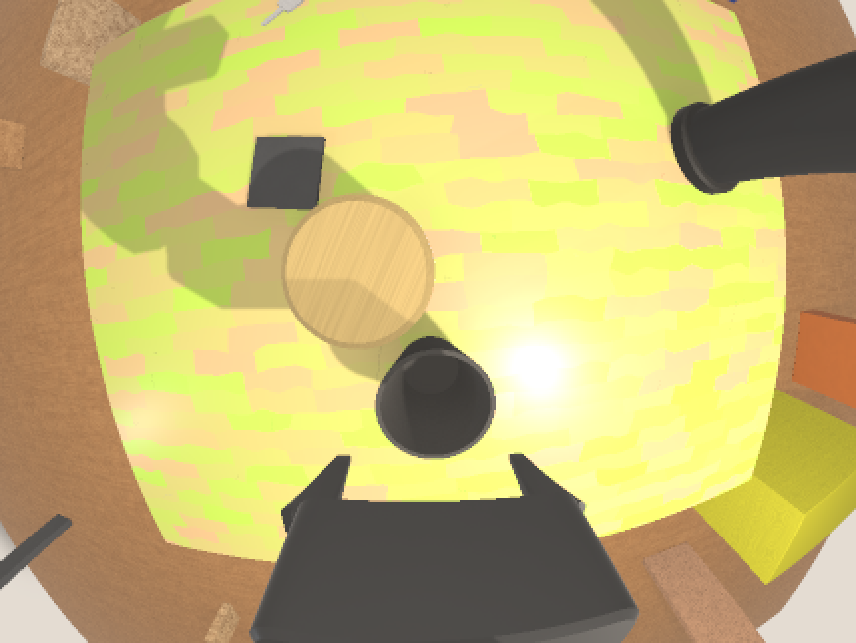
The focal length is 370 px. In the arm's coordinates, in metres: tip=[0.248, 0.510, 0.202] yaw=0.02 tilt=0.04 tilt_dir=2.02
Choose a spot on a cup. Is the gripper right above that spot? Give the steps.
Cup: at (434, 401)
Going straight down, the gripper lands at: (424, 372)
Gap right in the picture ≈ 0.008 m
Gap up in the picture ≈ -0.019 m
Picture right, in the arm's axes = (cos(yaw), sin(yaw)) = (cos(0.02), sin(0.02)) = (1.000, 0.020)
Picture up, in the arm's axes = (-sin(yaw), cos(yaw)) = (-0.020, 1.000)
Move = gap right × picture right + gap up × picture up = 0.008 × (1.000, 0.020) + (-0.019) × (-0.020, 1.000) = (0.008, -0.019) m
Target = tip + move = (0.248, 0.510) + (0.008, -0.019) = (0.256, 0.491) m
Length of the move = √(0.008² + (-0.019)²) = 0.021 m
Lined up (within 0.02 m)? 0.021 ≥ 0.02, so no
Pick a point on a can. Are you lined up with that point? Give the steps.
Can: at (357, 271)
Going straight down, the gripper lands at: (424, 372)
Gap right in the picture ≈ -0.034 m
Gap up in the picture ≈ 0.083 m
Picture right, in the arm's axes = (cos(yaw), sin(yaw)) = (cos(0.02), sin(0.02)) = (1.000, 0.020)
Picture up, in the arm's axes = (-sin(yaw), cos(yaw)) = (-0.020, 1.000)
Move = gap right × picture right + gap up × picture up = -0.034 × (1.000, 0.020) + 0.083 × (-0.020, 1.000) = (-0.036, 0.082) m
Target = tip + move = (0.248, 0.510) + (-0.036, 0.082) = (0.212, 0.592) m
Length of the move = √((-0.036)² + 0.082²) = 0.090 m
Lined up (within 0.02 m)? 0.090 ≥ 0.02, so no
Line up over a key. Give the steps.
Key: at (283, 6)
Going straight down, the gripper lands at: (424, 372)
Gap right in the picture ≈ -0.125 m
Gap up in the picture ≈ 0.325 m
Picture right, in the arm's axes = (cos(yaw), sin(yaw)) = (cos(0.02), sin(0.02)) = (1.000, 0.020)
Picture up, in the arm's axes = (-sin(yaw), cos(yaw)) = (-0.020, 1.000)
Move = gap right × picture right + gap up × picture up = -0.125 × (1.000, 0.020) + 0.325 × (-0.020, 1.000) = (-0.132, 0.323) m
Target = tip + move = (0.248, 0.510) + (-0.132, 0.323) = (0.116, 0.833) m
Length of the move = √((-0.132)² + 0.323²) = 0.349 m
Already lined up (within 0.02 m)? 0.349 ≥ 0.02, so no
